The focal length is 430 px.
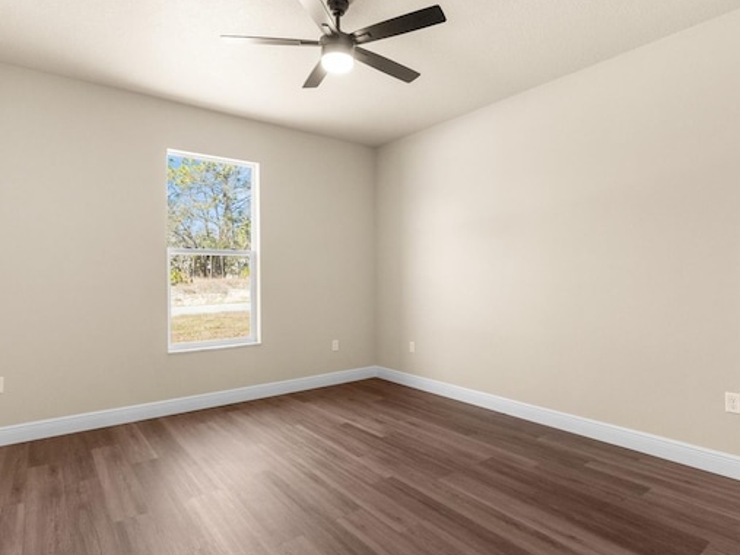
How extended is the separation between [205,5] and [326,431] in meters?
3.09

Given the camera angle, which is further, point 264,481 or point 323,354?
point 323,354

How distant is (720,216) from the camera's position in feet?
8.71

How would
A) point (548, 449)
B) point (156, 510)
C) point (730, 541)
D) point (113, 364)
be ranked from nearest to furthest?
point (730, 541)
point (156, 510)
point (548, 449)
point (113, 364)

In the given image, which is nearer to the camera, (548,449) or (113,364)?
(548,449)

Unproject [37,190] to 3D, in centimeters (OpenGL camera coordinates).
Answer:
(-260, 68, -348)

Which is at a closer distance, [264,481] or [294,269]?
[264,481]

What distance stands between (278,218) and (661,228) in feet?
11.6

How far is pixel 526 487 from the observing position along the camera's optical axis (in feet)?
8.41

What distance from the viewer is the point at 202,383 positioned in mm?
4252

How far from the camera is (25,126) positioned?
342 cm

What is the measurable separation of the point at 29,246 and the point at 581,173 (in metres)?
4.36

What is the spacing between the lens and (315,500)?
2.46m

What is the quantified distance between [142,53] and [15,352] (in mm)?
2433

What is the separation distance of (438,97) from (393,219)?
5.55ft

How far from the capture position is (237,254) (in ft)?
14.9

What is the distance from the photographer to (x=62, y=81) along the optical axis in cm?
354

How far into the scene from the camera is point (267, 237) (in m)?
4.69

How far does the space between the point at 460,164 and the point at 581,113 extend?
4.26 feet

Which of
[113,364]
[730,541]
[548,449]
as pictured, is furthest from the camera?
[113,364]

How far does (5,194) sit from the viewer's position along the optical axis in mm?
3367

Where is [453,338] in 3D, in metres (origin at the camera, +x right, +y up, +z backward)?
(0.87, -0.62, -4.48)

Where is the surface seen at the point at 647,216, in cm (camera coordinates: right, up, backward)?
(197, 43, -299)
